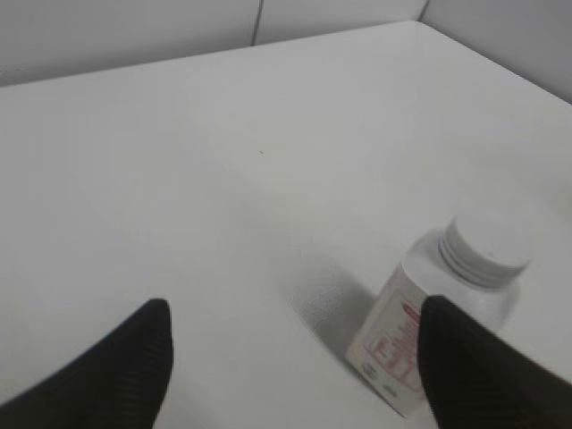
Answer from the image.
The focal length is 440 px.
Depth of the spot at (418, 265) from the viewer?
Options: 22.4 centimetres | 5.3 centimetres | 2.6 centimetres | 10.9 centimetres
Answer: 22.4 centimetres
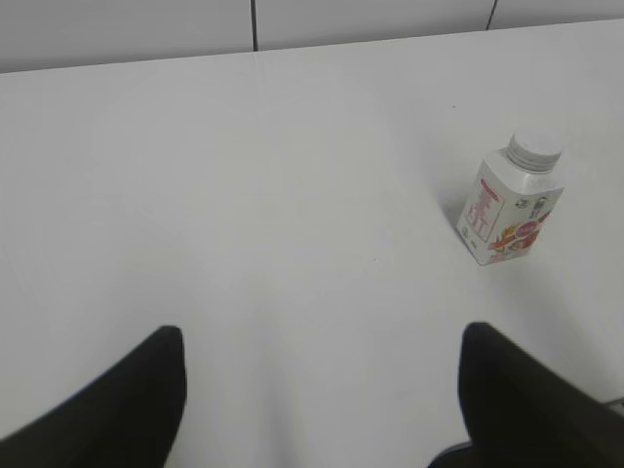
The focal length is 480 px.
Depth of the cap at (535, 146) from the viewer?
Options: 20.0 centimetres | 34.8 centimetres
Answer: 34.8 centimetres
